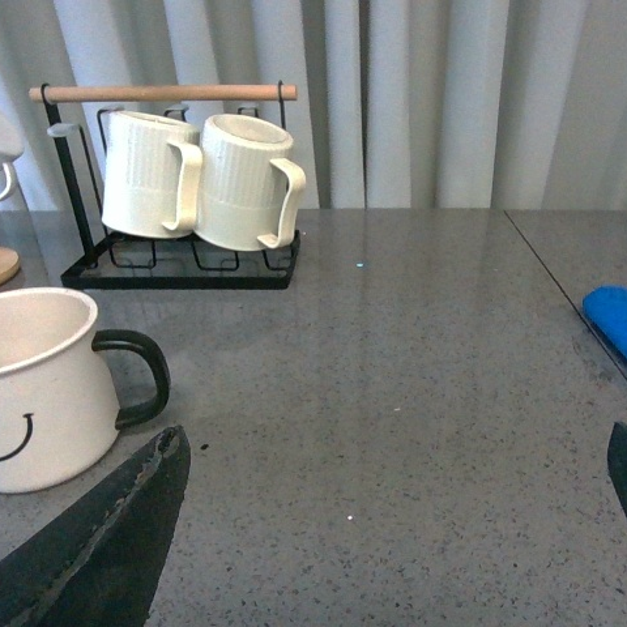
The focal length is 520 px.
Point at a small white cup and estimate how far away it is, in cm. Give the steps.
Location: (153, 153)
Opposite edges: (145, 237), (157, 116)
Span in pixels = √((157 - 145)² + (237 - 116)²) = 122 px
True span ≈ 10.3 cm
Depth = focal length · true span / span in pixels = 520 · 10.3 / 122 = 43.9 cm
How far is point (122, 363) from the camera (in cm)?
39.6
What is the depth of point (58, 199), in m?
0.741
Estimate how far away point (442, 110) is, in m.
0.695
